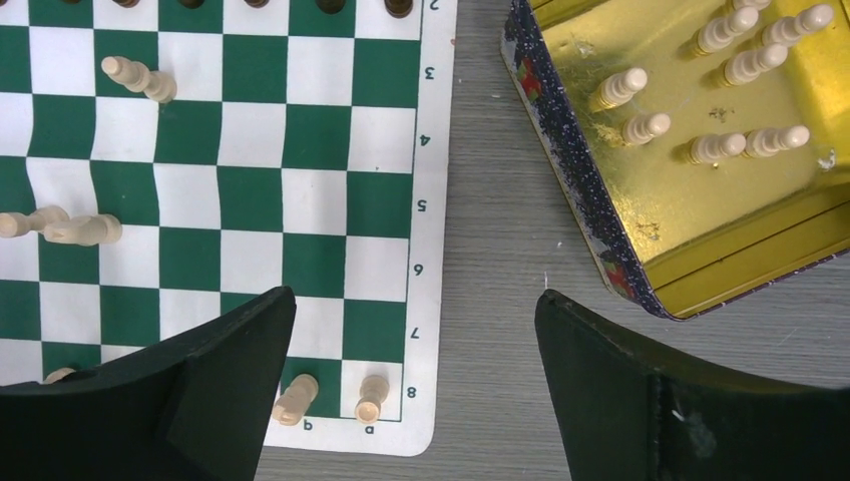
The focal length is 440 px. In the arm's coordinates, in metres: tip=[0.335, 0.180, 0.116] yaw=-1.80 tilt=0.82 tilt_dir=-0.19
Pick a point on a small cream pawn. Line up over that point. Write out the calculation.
Small cream pawn: pixel (376, 386)
Where the gripper would land: (421, 268)
Gap right in the image ≈ -0.027 m
Gap up in the image ≈ -0.070 m
Image right, in the arm's axes = (cos(yaw), sin(yaw)) = (cos(-1.80), sin(-1.80)) = (-0.227, -0.974)
Image up, in the arm's axes = (-sin(yaw), cos(yaw)) = (0.974, -0.227)
Move = gap right × image right + gap up × image up = -0.027 × (-0.227, -0.974) + (-0.070) × (0.974, -0.227) = (-0.062, 0.042) m
New position = tip + move = (0.335, 0.180) + (-0.062, 0.042) = (0.273, 0.222) m
Length of the move = √((-0.062)² + 0.042²) = 0.075 m
Already lined up (within 0.02 m)? 0.075 ≥ 0.02, so no
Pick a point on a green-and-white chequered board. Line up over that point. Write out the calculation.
Green-and-white chequered board: pixel (267, 180)
Where the gripper would land: (421, 268)
Gap right in the image ≈ -0.088 m
Gap up in the image ≈ 0.050 m
Image right, in the arm's axes = (cos(yaw), sin(yaw)) = (cos(-1.80), sin(-1.80)) = (-0.227, -0.974)
Image up, in the arm's axes = (-sin(yaw), cos(yaw)) = (0.974, -0.227)
Move = gap right × image right + gap up × image up = -0.088 × (-0.227, -0.974) + 0.050 × (0.974, -0.227) = (0.069, 0.074) m
New position = tip + move = (0.335, 0.180) + (0.069, 0.074) = (0.404, 0.254) m
Length of the move = √(0.069² + 0.074²) = 0.101 m
Already lined up (within 0.02 m)? 0.101 ≥ 0.02, so no
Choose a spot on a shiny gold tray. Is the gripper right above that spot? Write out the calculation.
Shiny gold tray: pixel (733, 219)
Where the gripper would land: (421, 268)
Gap right in the image ≈ 0.176 m
Gap up in the image ≈ 0.027 m
Image right, in the arm's axes = (cos(yaw), sin(yaw)) = (cos(-1.80), sin(-1.80)) = (-0.227, -0.974)
Image up, in the arm's axes = (-sin(yaw), cos(yaw)) = (0.974, -0.227)
Move = gap right × image right + gap up × image up = 0.176 × (-0.227, -0.974) + 0.027 × (0.974, -0.227) = (-0.014, -0.178) m
New position = tip + move = (0.335, 0.180) + (-0.014, -0.178) = (0.321, 0.002) m
Length of the move = √((-0.014)² + (-0.178)²) = 0.179 m
Lined up (within 0.02 m)? 0.179 ≥ 0.02, so no
